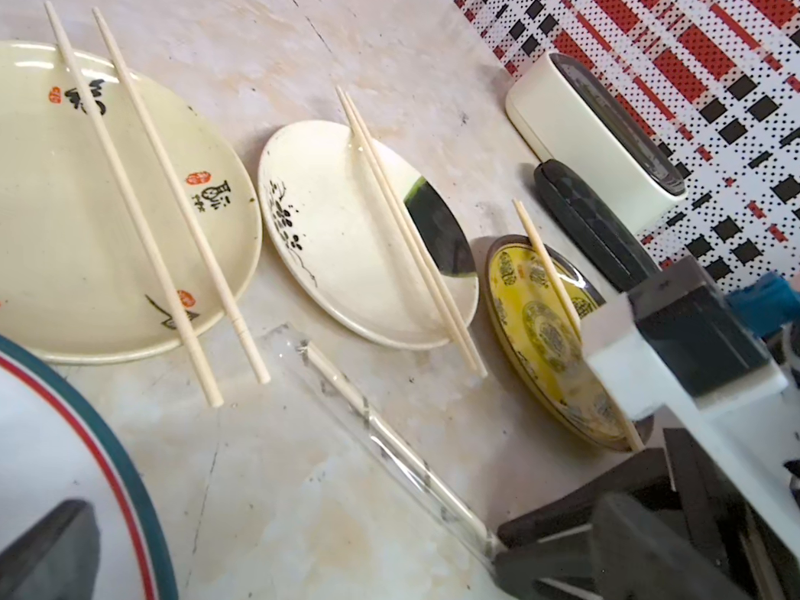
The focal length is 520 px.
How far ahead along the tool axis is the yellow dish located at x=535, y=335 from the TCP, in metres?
Looks like 0.220 metres.

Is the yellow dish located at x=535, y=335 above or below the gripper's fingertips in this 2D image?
In the 2D image, the yellow dish located at x=535, y=335 is above the gripper's fingertips.

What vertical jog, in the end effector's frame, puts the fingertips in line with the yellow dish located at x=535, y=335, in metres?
The gripper should go 0.128 metres down.

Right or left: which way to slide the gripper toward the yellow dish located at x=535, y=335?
I'd say right.

